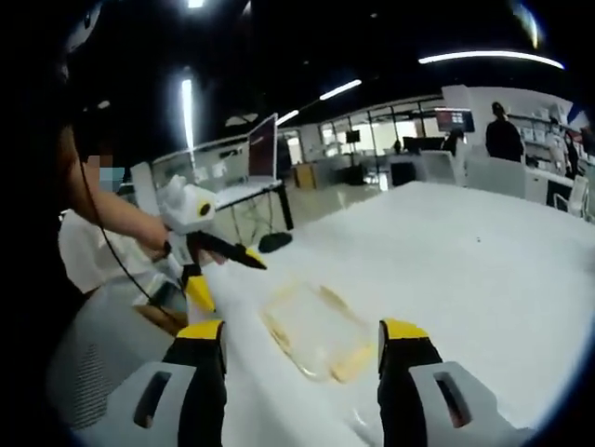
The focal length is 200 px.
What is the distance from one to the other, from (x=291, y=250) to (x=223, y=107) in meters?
4.214

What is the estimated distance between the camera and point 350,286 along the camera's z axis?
1.072 feet

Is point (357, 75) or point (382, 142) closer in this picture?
point (357, 75)

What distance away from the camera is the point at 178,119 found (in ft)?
9.965

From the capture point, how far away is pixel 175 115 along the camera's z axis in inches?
111.33

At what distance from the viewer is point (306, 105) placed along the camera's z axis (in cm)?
413.9

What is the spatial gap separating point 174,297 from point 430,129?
5189 millimetres

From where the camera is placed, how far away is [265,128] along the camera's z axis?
0.677 m

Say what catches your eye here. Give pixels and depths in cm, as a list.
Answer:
- container (316,330): 25.3 cm
- monitor (262,145): 71.2 cm

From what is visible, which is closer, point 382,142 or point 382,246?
point 382,246

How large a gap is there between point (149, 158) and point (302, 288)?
18.408 ft

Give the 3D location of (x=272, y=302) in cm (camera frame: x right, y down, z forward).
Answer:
(-5.0, 12.7, 32.7)

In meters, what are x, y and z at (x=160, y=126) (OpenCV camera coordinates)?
(-2.935, -2.158, 2.894)

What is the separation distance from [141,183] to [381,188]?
5.893 m

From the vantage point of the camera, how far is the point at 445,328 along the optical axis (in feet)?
0.613

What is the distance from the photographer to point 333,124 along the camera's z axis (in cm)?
446.6

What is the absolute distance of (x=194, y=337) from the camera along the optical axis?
0.077m

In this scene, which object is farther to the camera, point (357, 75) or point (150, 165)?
point (150, 165)
